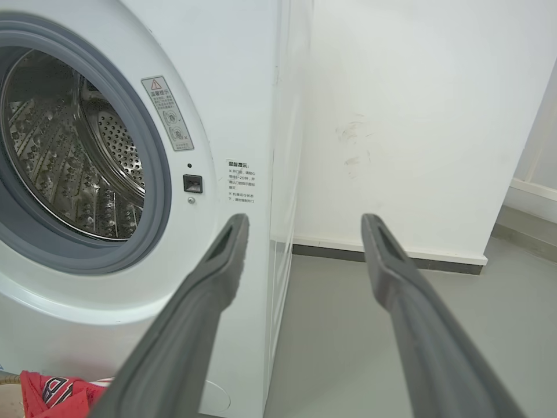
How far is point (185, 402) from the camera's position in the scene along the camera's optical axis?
0.201 feet

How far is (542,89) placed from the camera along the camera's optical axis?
2.348ft

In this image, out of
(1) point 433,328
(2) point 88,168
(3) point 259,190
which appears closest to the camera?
(1) point 433,328

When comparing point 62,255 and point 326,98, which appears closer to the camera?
point 62,255

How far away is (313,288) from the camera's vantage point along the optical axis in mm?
917

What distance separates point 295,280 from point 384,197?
1.340ft

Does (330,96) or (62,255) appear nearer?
(62,255)

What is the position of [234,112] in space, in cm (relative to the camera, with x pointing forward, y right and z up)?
(29.6, -4.5, 9.8)

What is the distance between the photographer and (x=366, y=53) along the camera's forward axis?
77.8 cm

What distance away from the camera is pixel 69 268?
1.500ft

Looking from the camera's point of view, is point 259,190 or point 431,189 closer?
point 259,190

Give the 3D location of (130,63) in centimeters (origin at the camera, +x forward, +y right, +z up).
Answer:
(31.2, -15.8, 15.5)

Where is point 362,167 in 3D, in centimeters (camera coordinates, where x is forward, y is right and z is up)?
(91.1, 27.2, 13.5)

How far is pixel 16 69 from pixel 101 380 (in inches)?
20.57

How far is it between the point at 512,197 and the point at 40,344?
6.054 ft

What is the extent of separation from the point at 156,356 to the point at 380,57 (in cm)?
90.2

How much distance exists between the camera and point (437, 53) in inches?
29.16

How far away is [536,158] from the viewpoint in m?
1.23

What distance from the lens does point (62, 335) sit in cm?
50.2

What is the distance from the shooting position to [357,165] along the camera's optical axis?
911 mm

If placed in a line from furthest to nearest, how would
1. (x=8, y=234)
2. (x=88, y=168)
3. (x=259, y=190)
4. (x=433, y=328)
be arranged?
1. (x=88, y=168)
2. (x=8, y=234)
3. (x=259, y=190)
4. (x=433, y=328)

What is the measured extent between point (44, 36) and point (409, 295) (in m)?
0.43

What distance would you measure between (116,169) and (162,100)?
1.791 feet
